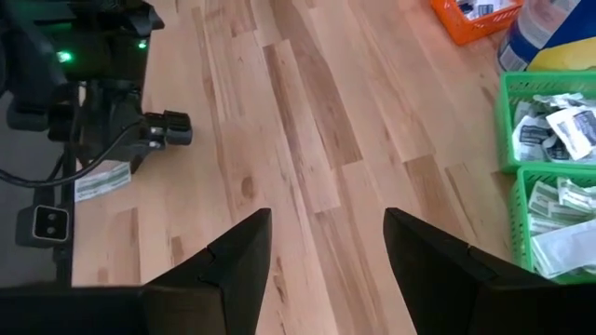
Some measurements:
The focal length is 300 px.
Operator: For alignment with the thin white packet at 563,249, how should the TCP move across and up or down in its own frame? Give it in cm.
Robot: 23.0 centimeters right, then 11.3 centimeters down.
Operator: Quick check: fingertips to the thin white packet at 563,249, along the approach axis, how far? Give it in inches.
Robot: Roughly 5.3 inches.
